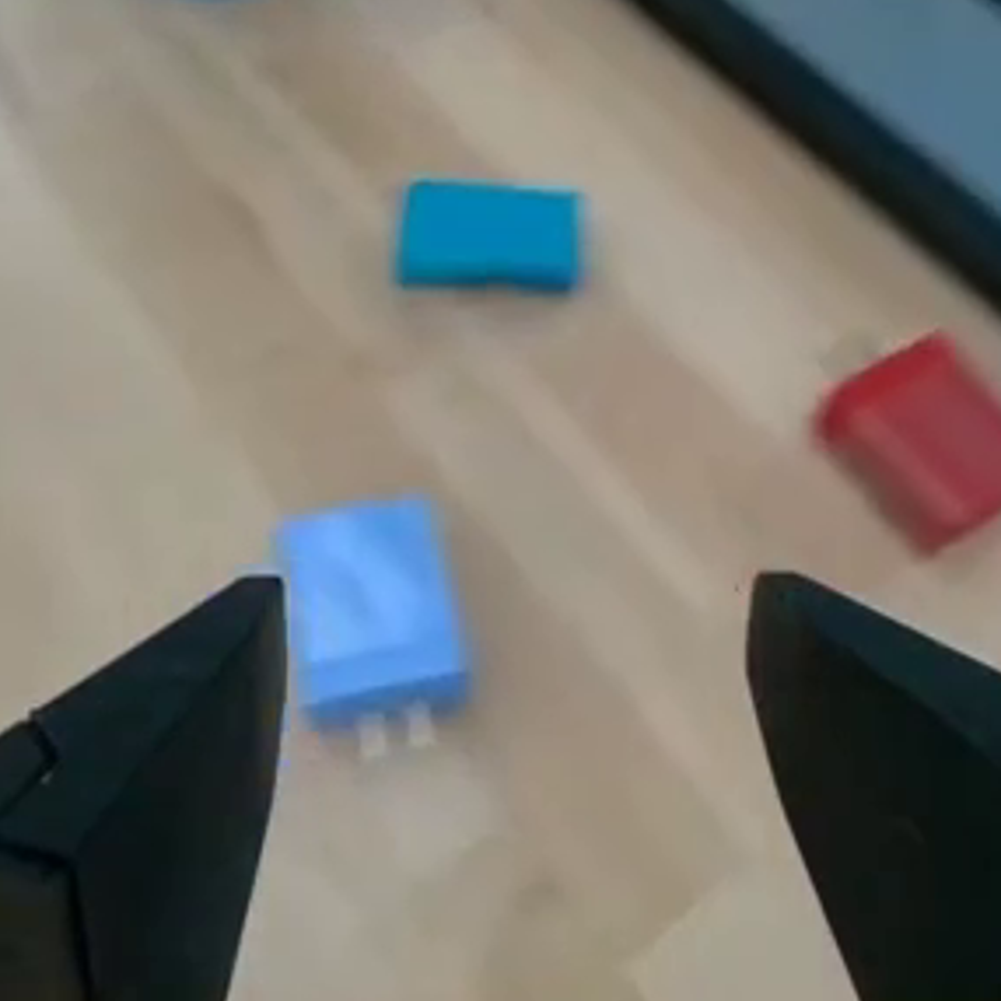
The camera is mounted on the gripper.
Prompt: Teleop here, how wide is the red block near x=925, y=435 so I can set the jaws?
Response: 0.056 m

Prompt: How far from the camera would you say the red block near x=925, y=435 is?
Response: 0.341 m

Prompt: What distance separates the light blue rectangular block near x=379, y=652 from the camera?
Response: 0.306 m

